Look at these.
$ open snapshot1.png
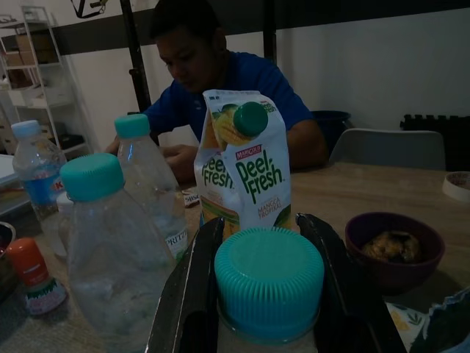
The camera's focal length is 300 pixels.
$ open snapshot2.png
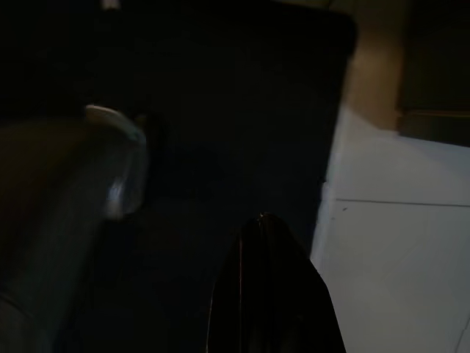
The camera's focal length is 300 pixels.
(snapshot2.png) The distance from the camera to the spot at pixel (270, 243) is 3.3 inches.
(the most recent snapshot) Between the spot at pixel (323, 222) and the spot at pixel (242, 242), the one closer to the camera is the spot at pixel (242, 242).
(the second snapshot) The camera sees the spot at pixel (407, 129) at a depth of 25.2 inches.
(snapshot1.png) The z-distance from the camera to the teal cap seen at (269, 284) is 2.6 inches.
